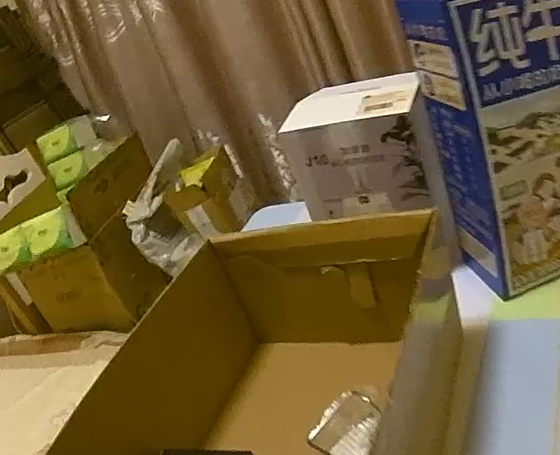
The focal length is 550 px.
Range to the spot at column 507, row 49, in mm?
Around 398 millimetres
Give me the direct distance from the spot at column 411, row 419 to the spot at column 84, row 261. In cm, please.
Around 106.0 centimetres
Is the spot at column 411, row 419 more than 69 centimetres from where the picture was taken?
No
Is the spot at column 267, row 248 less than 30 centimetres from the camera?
No
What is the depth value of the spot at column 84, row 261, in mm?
Around 1222 millimetres
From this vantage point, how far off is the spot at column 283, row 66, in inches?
Around 65.5 inches
